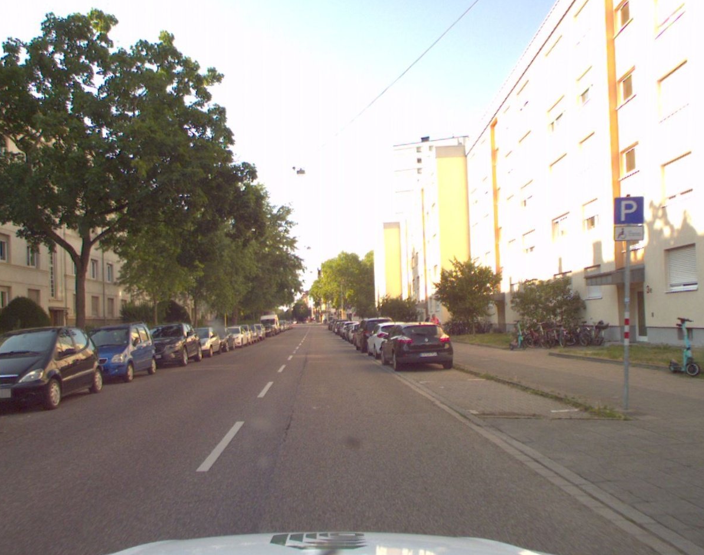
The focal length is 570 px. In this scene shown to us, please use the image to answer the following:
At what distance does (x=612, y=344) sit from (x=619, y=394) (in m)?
10.6

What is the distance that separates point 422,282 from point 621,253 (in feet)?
133

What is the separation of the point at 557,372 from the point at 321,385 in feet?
19.2

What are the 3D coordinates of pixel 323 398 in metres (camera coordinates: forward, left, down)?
(11.49, 0.61, 2.45)

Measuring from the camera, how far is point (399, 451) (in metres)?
6.64

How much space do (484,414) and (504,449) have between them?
2.52 metres

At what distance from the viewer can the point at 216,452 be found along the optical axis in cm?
663

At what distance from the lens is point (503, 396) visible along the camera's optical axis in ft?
36.7

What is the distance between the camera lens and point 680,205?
18.7 meters

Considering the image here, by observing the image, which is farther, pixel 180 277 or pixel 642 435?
pixel 180 277

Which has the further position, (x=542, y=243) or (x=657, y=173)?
(x=542, y=243)

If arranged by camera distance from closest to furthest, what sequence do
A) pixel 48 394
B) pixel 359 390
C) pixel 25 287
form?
1. pixel 48 394
2. pixel 359 390
3. pixel 25 287

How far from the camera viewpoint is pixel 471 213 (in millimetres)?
49286

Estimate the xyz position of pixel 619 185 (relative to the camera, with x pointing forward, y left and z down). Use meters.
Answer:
(23.23, -10.23, -3.42)

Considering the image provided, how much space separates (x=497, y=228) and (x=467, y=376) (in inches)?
1097

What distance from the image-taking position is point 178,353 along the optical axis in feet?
65.9

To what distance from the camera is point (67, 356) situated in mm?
11001

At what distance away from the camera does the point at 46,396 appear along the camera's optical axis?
997 cm

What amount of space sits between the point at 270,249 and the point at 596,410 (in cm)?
6403

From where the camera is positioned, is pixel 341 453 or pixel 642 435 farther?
pixel 642 435

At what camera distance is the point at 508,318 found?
38.6m

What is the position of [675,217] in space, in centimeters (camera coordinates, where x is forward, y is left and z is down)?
(1899, -1010, -181)

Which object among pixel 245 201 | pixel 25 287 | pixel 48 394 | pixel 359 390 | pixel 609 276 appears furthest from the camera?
pixel 25 287
